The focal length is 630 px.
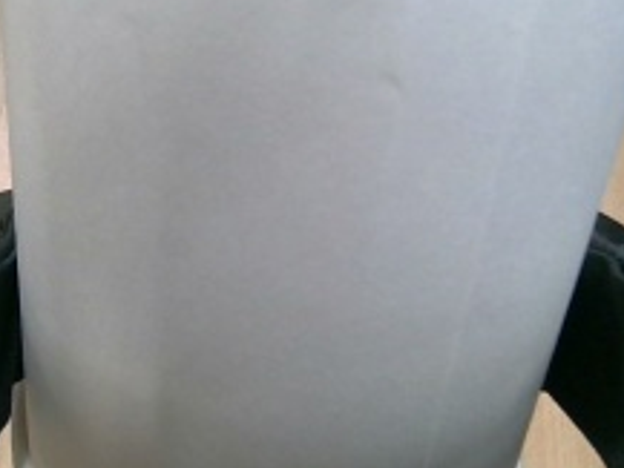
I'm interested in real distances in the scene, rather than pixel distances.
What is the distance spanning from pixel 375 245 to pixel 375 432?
0.064ft

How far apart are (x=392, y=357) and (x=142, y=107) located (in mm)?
32

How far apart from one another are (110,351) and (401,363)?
2.8 centimetres

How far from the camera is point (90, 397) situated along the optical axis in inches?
2.54

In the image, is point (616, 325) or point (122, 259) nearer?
point (122, 259)

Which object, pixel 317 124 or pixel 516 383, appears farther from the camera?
pixel 516 383

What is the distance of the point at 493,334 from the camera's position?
0.066 m

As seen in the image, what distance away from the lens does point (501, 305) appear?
0.214ft

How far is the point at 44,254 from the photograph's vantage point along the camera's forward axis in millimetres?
62

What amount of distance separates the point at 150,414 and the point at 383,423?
2.3cm

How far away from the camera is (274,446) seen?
0.200 feet

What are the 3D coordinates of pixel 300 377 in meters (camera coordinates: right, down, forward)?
(-0.001, 0.013, 0.058)

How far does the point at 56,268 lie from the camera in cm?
6.1

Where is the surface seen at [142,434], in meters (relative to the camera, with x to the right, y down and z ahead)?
(-0.018, 0.021, 0.063)

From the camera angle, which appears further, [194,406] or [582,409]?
[582,409]

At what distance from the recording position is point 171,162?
0.171 ft

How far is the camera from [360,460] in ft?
0.209

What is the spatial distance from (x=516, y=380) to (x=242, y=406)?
0.031 m

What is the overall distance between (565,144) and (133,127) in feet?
0.127

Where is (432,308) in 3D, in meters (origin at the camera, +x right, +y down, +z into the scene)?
(0.011, 0.007, 0.060)

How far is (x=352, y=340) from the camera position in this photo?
0.191 feet
